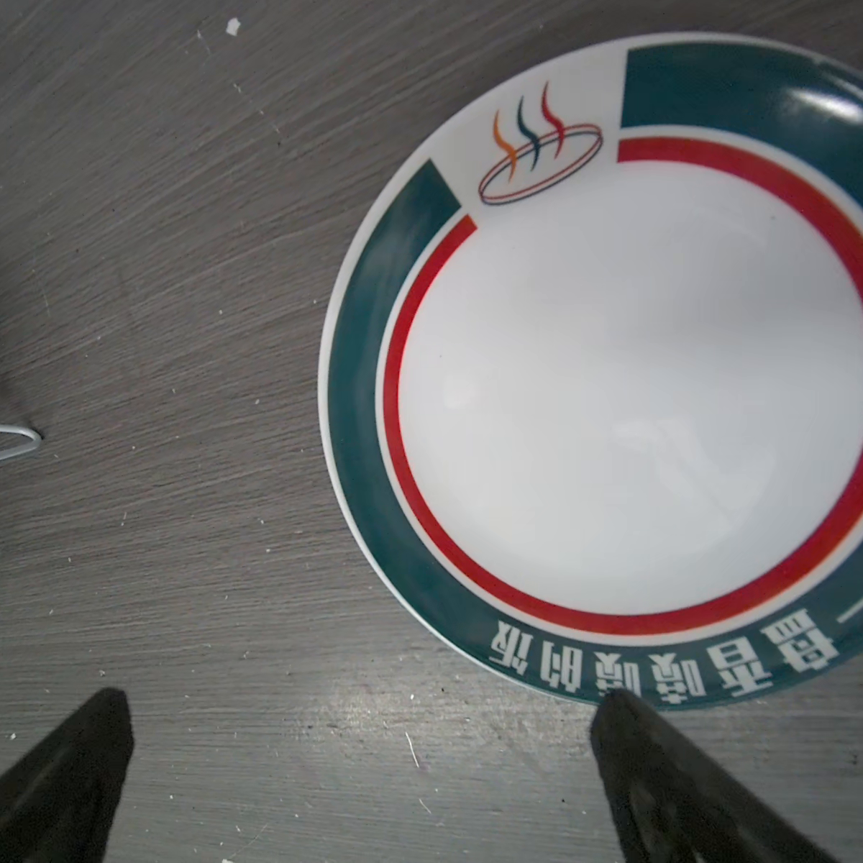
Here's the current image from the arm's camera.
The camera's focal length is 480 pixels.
finger-to-plate @ (677, 339) gap (cm):
13.5
